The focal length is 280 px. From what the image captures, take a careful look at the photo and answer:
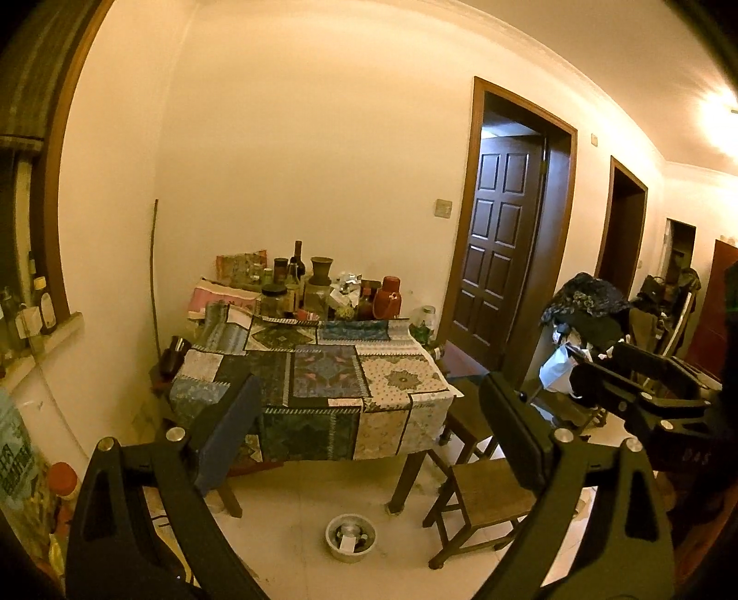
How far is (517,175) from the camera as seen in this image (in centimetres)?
181.9

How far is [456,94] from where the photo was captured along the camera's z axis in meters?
1.109

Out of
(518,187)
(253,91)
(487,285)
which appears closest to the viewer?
(253,91)

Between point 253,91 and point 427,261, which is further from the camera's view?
point 427,261

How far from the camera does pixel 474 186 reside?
1.299m

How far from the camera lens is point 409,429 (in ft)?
2.349

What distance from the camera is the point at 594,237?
1590 mm

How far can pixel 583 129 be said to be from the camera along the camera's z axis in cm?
127.6

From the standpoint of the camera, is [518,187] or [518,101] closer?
[518,101]

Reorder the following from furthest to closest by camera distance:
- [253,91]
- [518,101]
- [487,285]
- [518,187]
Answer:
[487,285]
[518,187]
[518,101]
[253,91]

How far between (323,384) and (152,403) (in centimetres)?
105.2

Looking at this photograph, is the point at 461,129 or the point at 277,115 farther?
the point at 461,129

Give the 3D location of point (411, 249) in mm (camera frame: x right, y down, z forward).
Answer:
(207, -237, 1364)

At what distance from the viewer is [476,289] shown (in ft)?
7.672

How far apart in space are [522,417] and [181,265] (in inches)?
56.91

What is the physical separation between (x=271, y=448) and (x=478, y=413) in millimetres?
822

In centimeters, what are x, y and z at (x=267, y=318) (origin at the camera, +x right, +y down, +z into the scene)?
(-35.3, 7.0, 93.6)

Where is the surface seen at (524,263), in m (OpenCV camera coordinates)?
(1.147, -0.253, 1.869)

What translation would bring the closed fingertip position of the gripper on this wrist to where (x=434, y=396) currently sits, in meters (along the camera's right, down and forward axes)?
(0.174, 0.227, 0.576)

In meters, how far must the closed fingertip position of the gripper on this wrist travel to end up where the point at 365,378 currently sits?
0.659

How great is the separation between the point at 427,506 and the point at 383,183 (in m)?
1.492

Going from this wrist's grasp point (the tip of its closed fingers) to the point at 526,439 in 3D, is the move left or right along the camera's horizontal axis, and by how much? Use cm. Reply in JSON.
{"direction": "right", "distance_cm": 5.6}

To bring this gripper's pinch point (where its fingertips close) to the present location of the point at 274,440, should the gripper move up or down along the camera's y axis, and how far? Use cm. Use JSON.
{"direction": "down", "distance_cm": 32.9}

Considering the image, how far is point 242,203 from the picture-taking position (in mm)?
1125

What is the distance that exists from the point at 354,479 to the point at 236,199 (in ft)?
4.544

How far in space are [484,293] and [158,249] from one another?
2328 millimetres

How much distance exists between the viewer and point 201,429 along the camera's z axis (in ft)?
0.257
